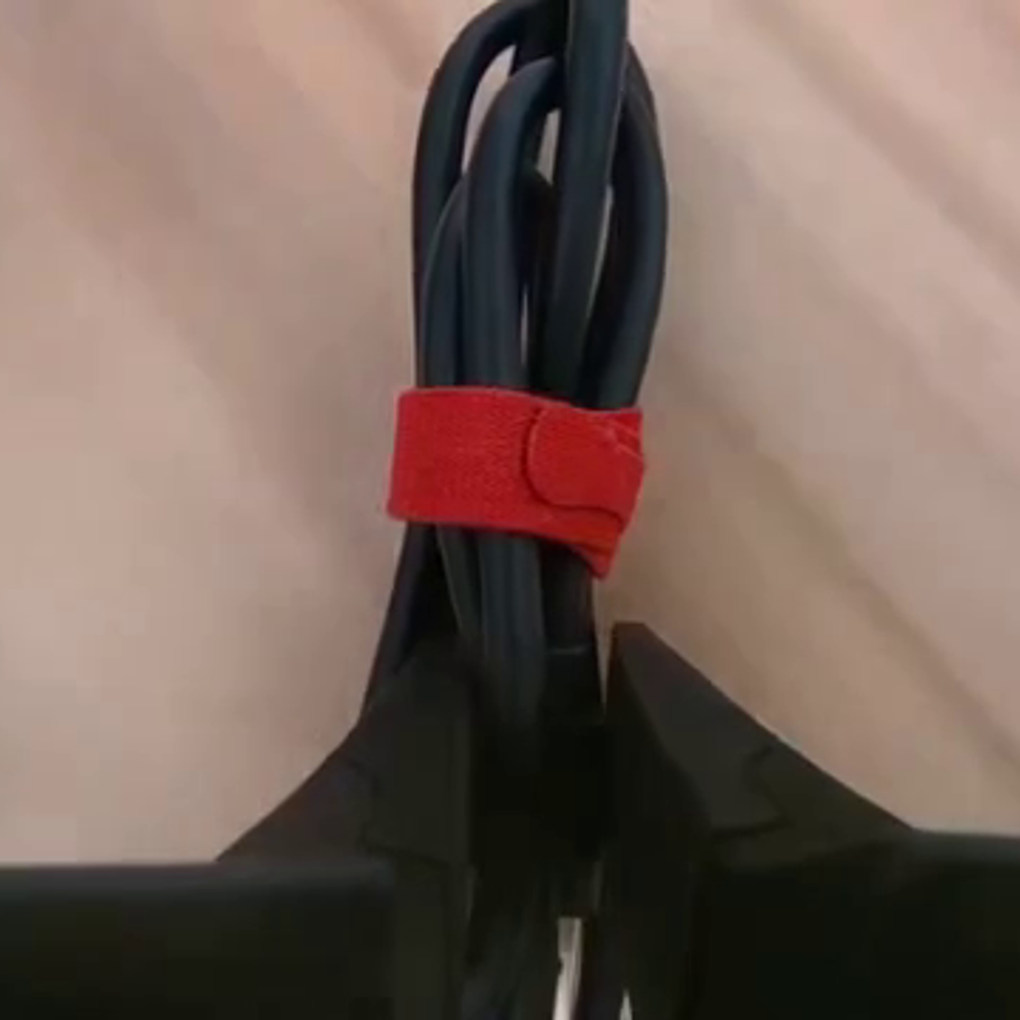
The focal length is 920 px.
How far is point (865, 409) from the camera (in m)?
0.114
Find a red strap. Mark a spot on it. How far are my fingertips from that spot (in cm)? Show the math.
Where the fingertips would meet: pixel (519, 671), depth ≈ 10.9 cm
Red strap: pixel (517, 463), depth ≈ 8.7 cm
Forward = object depth - fingertip depth = 8.7 - 10.9 = -2.2 cm
Right of the fingertips ≈ -0.2 cm
Down from the fingertips ≈ -2.3 cm
Distance = √(forward² + right² + down²) = √((-2.2)² + (-0.2)² + (-2.3)²) = 3.2 cm
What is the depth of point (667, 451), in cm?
11.9
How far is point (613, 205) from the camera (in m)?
0.100
